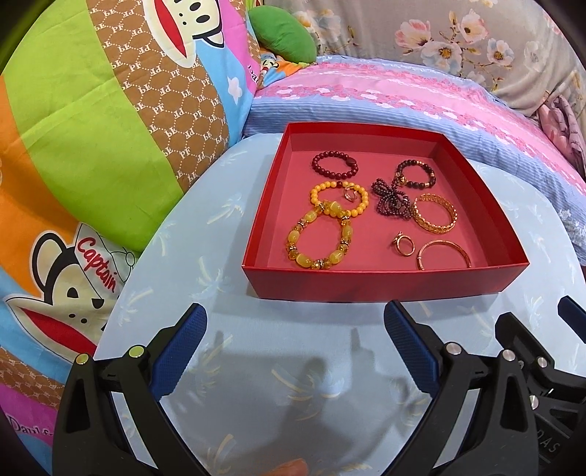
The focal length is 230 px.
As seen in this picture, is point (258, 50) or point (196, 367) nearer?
point (196, 367)

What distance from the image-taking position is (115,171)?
0.19 metres

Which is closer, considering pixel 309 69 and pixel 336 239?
pixel 336 239

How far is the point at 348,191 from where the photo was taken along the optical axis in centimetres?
25.4

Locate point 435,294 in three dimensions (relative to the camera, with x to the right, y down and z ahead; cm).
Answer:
(11.3, 4.5, 15.0)

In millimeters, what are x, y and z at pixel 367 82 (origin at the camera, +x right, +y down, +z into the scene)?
(208, -432, 494)

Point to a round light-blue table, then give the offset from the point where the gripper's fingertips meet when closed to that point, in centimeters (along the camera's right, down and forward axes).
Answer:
(286,366), offset (-0.5, 5.8, 1.3)

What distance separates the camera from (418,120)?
1.095 ft

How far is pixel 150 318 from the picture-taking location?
0.17 meters

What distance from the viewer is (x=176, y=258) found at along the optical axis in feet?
0.70

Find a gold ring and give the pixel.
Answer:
(403, 244)

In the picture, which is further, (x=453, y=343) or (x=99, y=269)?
(x=99, y=269)

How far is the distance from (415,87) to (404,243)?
0.63 meters

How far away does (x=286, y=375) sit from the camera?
0.458 ft

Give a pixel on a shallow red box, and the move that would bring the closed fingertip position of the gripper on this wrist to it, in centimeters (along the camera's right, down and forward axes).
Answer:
(381,280), offset (5.8, -0.7, 0.7)

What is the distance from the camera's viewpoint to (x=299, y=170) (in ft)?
0.95

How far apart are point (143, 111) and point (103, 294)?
237 mm

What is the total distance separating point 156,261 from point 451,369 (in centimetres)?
25.8

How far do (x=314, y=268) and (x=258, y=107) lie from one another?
38.5 centimetres

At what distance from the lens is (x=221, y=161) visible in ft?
1.07
